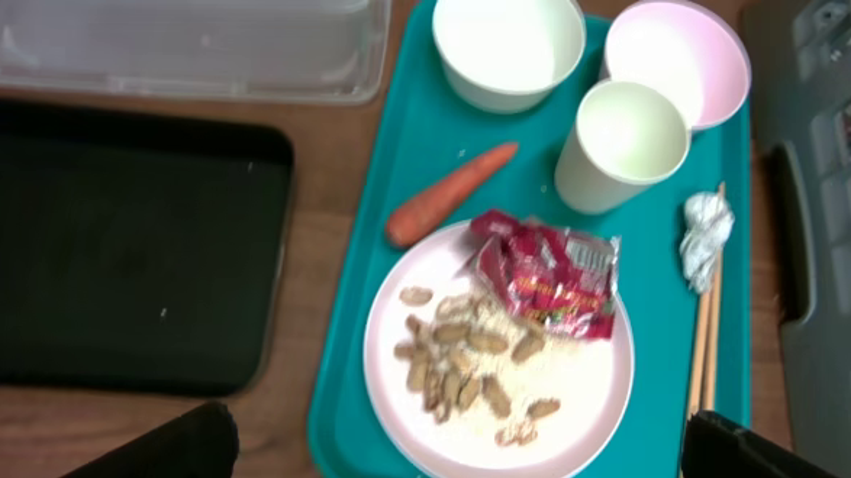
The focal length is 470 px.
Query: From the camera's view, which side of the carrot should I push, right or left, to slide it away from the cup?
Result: right
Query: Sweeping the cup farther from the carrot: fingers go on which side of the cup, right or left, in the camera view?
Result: left
